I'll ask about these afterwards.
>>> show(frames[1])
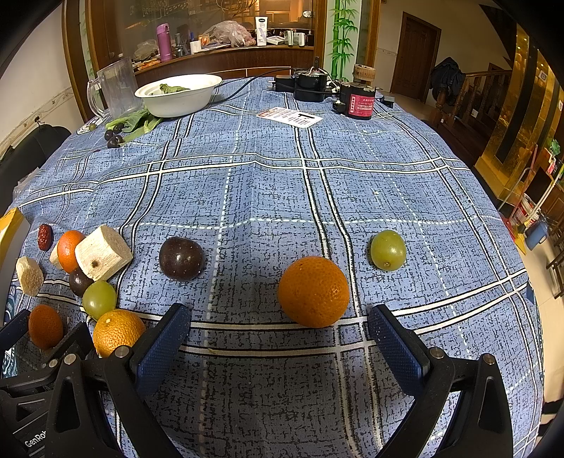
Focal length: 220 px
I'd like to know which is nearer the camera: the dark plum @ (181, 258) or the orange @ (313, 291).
orange
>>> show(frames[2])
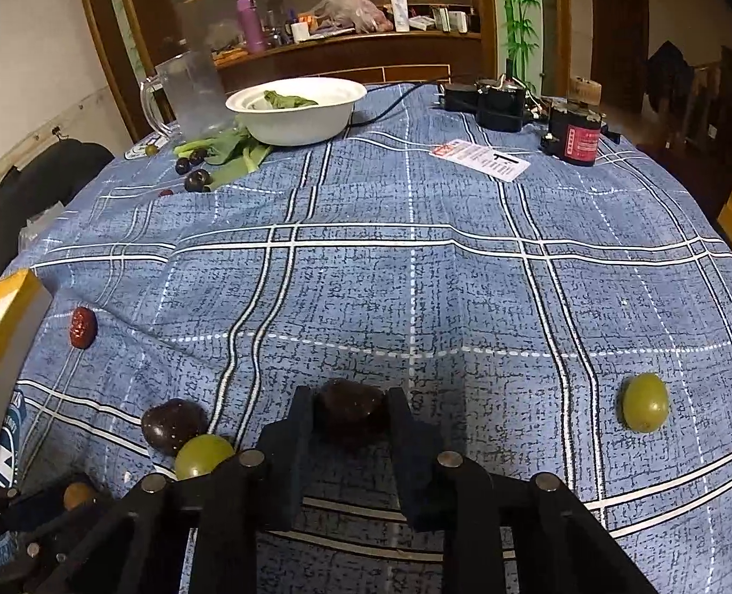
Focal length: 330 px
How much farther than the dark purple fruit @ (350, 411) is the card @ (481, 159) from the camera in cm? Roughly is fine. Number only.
16
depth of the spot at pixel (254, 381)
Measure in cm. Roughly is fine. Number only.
14
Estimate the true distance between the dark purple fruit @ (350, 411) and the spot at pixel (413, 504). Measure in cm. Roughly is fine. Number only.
5
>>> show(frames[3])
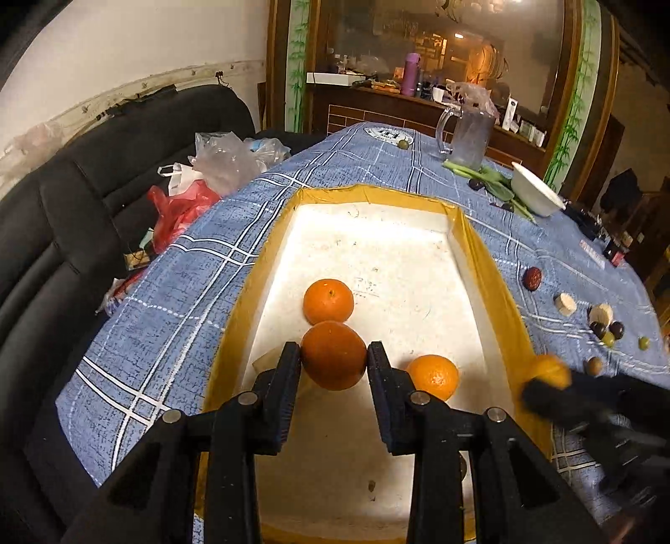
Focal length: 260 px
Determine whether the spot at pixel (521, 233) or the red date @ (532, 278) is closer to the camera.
red date @ (532, 278)
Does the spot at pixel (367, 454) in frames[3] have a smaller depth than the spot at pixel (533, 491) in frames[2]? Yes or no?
No.
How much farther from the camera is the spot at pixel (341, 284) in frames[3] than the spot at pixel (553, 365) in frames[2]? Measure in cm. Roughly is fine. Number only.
5
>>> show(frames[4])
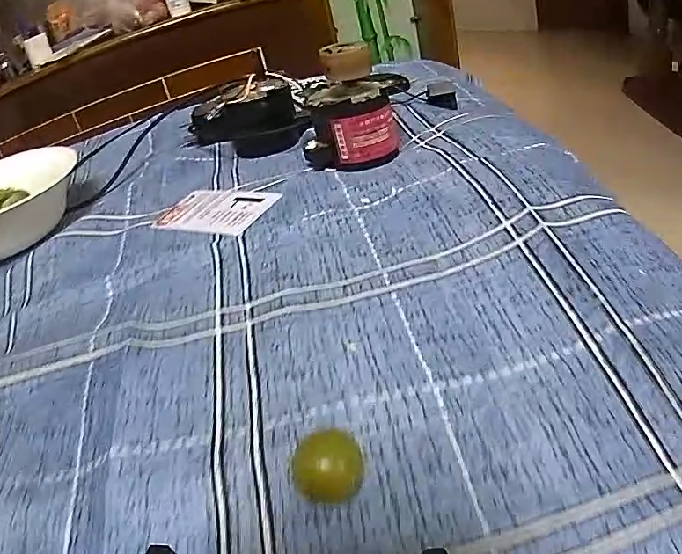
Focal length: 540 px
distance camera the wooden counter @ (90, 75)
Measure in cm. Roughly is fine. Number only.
97
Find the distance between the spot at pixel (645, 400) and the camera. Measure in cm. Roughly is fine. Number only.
18
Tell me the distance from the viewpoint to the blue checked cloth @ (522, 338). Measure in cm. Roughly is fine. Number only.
22
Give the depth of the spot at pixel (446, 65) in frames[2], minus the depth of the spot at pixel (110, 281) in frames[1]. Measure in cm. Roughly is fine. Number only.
66
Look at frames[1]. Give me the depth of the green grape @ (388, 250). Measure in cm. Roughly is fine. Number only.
12
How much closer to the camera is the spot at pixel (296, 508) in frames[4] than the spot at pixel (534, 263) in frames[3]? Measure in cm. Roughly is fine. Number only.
11
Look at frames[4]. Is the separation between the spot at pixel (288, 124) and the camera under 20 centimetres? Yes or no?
No.
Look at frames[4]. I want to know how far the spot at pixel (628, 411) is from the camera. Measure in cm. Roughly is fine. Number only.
17
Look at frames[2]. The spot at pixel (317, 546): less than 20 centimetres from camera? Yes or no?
Yes.
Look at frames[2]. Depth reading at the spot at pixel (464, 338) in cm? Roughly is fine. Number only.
14
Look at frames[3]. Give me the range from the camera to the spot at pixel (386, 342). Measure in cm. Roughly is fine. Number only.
18
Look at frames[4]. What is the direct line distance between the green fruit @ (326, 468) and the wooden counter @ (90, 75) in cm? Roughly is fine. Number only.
106
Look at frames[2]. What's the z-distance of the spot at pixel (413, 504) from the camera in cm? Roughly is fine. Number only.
6
